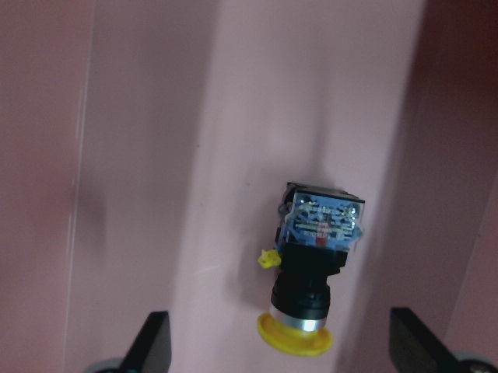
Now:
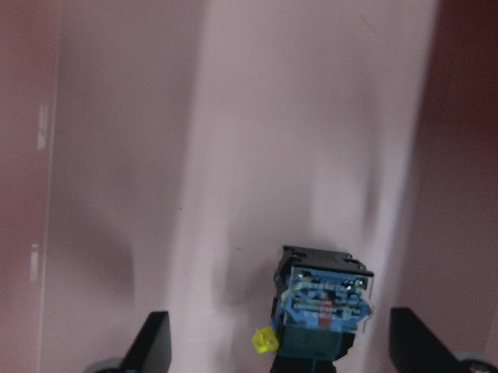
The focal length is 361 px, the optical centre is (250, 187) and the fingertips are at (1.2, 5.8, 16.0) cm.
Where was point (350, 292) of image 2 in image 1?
[344, 216]
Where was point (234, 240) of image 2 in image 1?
[244, 176]
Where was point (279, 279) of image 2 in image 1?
[283, 208]
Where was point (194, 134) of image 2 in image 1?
[212, 79]
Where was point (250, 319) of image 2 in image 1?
[256, 246]
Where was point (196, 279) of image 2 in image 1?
[210, 211]
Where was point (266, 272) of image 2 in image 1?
[272, 206]
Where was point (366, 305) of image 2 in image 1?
[357, 228]
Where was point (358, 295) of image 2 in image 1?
[351, 219]
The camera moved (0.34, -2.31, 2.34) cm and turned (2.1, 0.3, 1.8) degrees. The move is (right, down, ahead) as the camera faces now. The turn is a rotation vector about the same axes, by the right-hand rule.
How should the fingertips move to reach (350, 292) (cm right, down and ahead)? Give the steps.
Match in image 1: (344, 216)
Lens distortion: small
Corrected for the turn = (344, 216) rotated by (-2.1, -0.3, -1.8) degrees = (343, 226)
Shift in y = 226 - 292 = -66 px
Pixels from centre = 226 - 187 = 39 px
Depth = (focal length * move down - pixels from centre * move ahead) / shift = (361 * (-2.31) - 39 * 2.34) / (-66) = (-833.91 - 91.26) / (-66) = -925.17 / (-66) = 14.0 cm
Right of the camera = (x - centre x) * depth / focal length = (350 - 250) * 14.0 / 361 = 3.9 cm
Down from the camera = (y - centre y) * depth / focal length = (292 - 187) * 14.0 / 361 = 4.1 cm
From the fingertips = (right, down, depth) - fingertips = (3.9, 4.1, 14.0) - (1.2, 5.8, 16.0) = (2.7, -1.7, -2.0) cm
Is that point where the fingertips would close? no
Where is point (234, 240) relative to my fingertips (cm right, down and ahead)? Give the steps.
Match in image 1: (244, 176)
Lens distortion: small
Corrected for the turn = (244, 176) rotated by (-2.1, -0.3, -1.8) degrees = (242, 189)
Shift in y = 189 - 240 = -51 px
Pixels from centre = 189 - 187 = 2 px
Depth = (focal length * move down - pixels from centre * move ahead) / shift = (361 * (-2.31) - 2 * 2.34) / (-51) = (-833.91 - 4.68) / (-51) = -838.59 / (-51) = 16.4 cm
Right of the camera = (x - centre x) * depth / focal length = (234 - 250) * 16.4 / 361 = -0.7 cm
Down from the camera = (y - centre y) * depth / focal length = (240 - 187) * 16.4 / 361 = 2.4 cm
From the fingertips = (right, down, depth) - fingertips = (-0.7, 2.4, 16.4) - (1.2, 5.8, 16.0) = (-1.9, -3.4, 0.4) cm
Is that point where the fingertips would close? no
